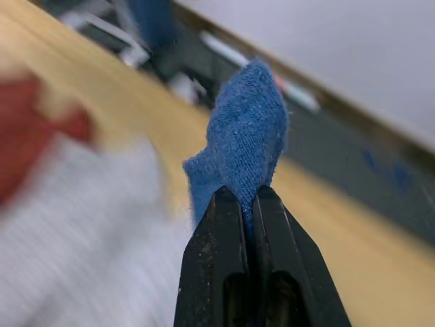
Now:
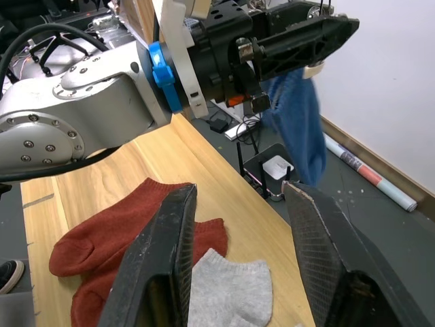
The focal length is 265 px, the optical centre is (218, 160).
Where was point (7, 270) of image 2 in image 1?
out of view
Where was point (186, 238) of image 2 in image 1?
on the gripper
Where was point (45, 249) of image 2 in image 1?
out of view
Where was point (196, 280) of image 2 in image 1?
[62, 195]
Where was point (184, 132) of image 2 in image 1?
[25, 18]
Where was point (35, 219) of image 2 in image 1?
out of view
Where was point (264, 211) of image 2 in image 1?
[151, 93]
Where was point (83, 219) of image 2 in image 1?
out of view
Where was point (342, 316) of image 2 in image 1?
on the gripper
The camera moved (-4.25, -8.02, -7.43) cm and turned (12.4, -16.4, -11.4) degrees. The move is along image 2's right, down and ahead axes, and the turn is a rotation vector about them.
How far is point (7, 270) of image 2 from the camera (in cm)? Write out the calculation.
In image 1: out of view, so can't triangulate
Estimated depth ≈ 97.8 cm
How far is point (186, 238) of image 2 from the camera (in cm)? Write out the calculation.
In image 1: it moves with the camera, so can't triangulate
Estimated depth ≈ 7.2 cm
